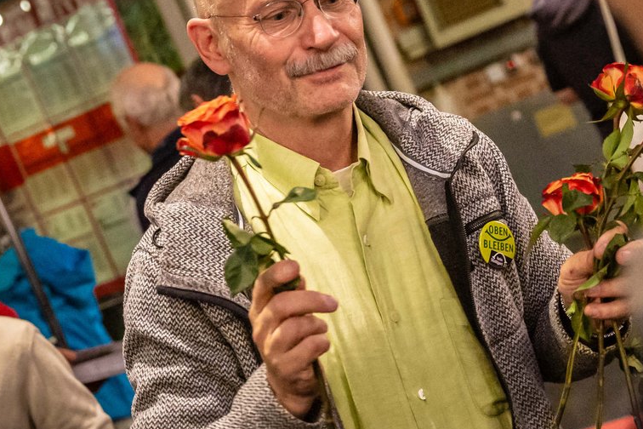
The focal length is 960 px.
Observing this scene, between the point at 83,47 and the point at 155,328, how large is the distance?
431 cm

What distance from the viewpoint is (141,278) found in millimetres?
1674

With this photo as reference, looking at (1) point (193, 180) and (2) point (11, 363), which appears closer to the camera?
(1) point (193, 180)

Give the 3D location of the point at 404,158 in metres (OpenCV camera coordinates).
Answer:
(0.16, -0.11, 1.81)

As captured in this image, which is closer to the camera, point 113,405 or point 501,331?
point 501,331

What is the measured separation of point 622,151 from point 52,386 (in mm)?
1924

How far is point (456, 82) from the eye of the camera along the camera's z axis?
5.55 metres

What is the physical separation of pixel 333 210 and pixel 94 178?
4189 millimetres

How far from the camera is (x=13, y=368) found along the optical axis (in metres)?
2.75

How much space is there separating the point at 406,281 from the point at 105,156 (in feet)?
13.9

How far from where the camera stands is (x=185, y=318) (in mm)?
1605

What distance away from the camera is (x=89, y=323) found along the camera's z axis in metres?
5.29

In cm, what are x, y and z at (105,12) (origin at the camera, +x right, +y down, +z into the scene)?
(-122, -114, 555)

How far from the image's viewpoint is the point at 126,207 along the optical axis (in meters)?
5.78

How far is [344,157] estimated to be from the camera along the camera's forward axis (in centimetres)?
182

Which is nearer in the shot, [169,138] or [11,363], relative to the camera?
[11,363]

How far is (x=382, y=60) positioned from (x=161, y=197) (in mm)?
3885

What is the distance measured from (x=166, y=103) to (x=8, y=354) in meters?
2.14

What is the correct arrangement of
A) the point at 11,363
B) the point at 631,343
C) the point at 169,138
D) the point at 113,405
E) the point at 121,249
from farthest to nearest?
the point at 121,249
the point at 113,405
the point at 169,138
the point at 11,363
the point at 631,343

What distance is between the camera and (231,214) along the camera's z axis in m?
1.69

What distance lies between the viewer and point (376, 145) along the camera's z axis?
1.84 m

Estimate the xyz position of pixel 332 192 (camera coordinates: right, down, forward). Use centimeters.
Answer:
(2, -4, 176)

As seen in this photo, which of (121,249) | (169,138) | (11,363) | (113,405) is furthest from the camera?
(121,249)
